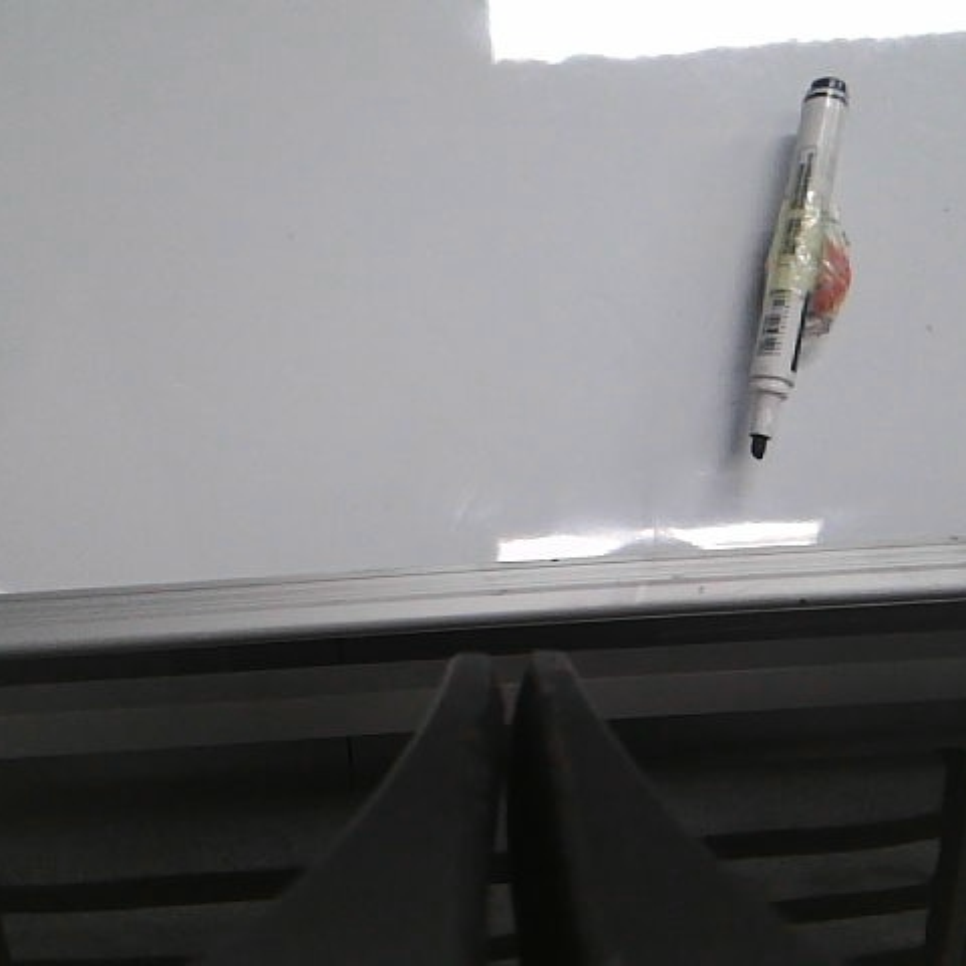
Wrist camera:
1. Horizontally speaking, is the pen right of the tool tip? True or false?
True
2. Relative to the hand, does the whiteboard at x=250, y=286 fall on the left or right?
left
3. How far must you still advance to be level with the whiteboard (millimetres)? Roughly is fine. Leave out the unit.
243
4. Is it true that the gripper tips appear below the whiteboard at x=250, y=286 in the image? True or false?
True
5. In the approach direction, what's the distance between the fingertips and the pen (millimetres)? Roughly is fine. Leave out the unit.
234
